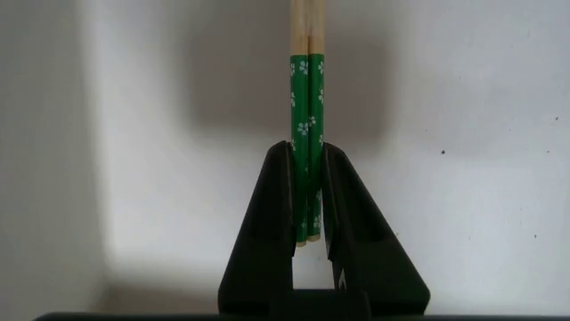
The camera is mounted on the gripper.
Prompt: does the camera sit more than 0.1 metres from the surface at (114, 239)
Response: yep

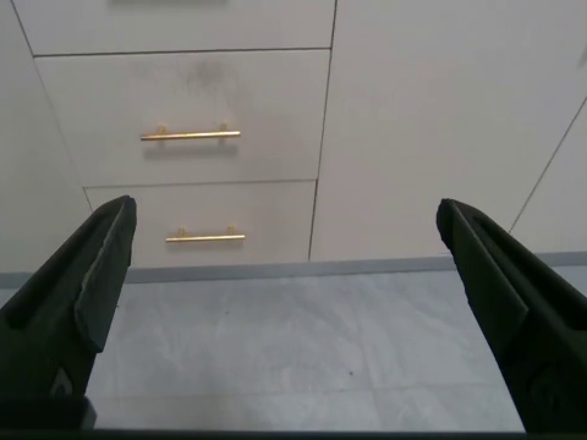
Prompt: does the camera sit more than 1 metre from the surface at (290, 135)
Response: nope

